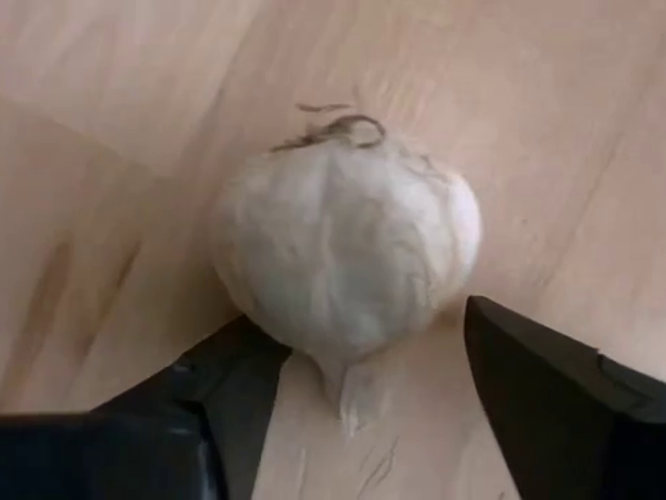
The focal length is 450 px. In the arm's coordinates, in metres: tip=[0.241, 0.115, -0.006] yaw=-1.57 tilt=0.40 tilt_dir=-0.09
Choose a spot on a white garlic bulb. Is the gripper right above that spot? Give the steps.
White garlic bulb: pixel (348, 250)
Spot straight below the gripper: (369, 329)
Gap right in the image ≈ -0.005 m
Gap up in the image ≈ 0.019 m
Image right, in the arm's axes = (cos(yaw), sin(yaw)) = (cos(-1.57), sin(-1.57)) = (0.001, -1.000)
Image up, in the arm's axes = (-sin(yaw), cos(yaw)) = (1.000, 0.001)
Move = gap right × image right + gap up × image up = -0.005 × (0.001, -1.000) + 0.019 × (1.000, 0.001) = (0.019, 0.005) m
Target = tip + move = (0.241, 0.115) + (0.019, 0.005) = (0.260, 0.120) m
Length of the move = √(0.019² + 0.005²) = 0.01965 m
Lined up (within 0.02 m)? 0.01965 < 0.02, so yes
